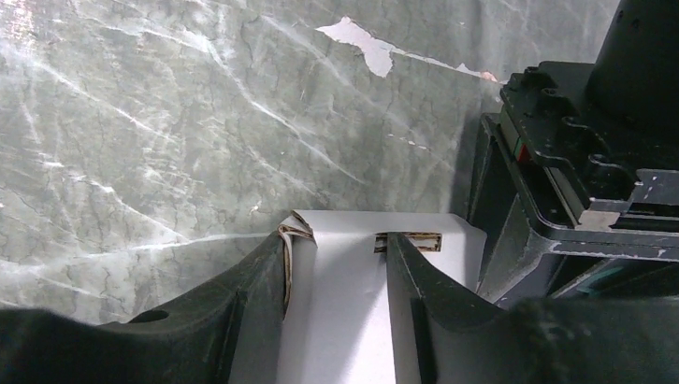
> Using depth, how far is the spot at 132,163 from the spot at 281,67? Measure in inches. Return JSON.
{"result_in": 2.4}
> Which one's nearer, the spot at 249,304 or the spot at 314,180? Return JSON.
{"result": "spot at 249,304"}
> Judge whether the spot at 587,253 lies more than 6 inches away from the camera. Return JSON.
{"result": false}
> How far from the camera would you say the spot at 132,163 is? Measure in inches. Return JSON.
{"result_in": 5.5}
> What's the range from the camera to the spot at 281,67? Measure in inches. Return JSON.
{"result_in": 5.9}
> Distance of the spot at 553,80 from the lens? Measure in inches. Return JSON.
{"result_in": 5.4}
